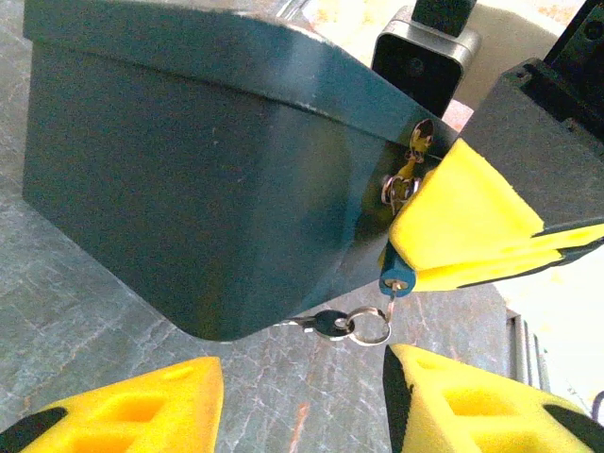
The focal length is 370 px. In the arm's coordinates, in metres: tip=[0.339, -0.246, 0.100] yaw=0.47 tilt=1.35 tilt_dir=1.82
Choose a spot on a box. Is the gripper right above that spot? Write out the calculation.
Box: at (189, 170)
Where the gripper would land: (138, 443)
Error right in the picture: about -0.047 m (measured in the arm's xy plane; from this camera angle, the point appears right of the landing spot)
Error up in the picture: about 0.025 m
Picture right, in the arm's axes = (cos(yaw), sin(yaw)) = (cos(0.47), sin(0.47)) = (0.892, 0.453)
Picture up, in the arm's axes = (-sin(yaw), cos(yaw)) = (-0.453, 0.892)
Move = error right * picture right + error up * picture up = -0.047 * (0.892, 0.453) + 0.025 * (-0.453, 0.892) = (-0.053, 0.001) m
New position = tip + move = (0.339, -0.246) + (-0.053, 0.001) = (0.286, -0.245) m
Distance to move = sqrt((-0.053)^2 + 0.001^2) = 0.053 m
Lined up (within 0.02 m)? 0.053 >= 0.02, so no
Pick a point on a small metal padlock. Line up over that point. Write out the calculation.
Small metal padlock: at (396, 271)
Where the gripper would land: (138, 443)
Error right in the picture: about 0.021 m
Error up in the picture: about 0.031 m
Picture right, in the arm's axes = (cos(yaw), sin(yaw)) = (cos(0.47), sin(0.47)) = (0.892, 0.453)
Picture up, in the arm's axes = (-sin(yaw), cos(yaw)) = (-0.453, 0.892)
Move = error right * picture right + error up * picture up = 0.021 * (0.892, 0.453) + 0.031 * (-0.453, 0.892) = (0.005, 0.037) m
New position = tip + move = (0.339, -0.246) + (0.005, 0.037) = (0.344, -0.209) m
Distance to move = sqrt(0.005^2 + 0.037^2) = 0.037 m
Lined up before the move (within 0.02 m)? 0.037 >= 0.02, so no
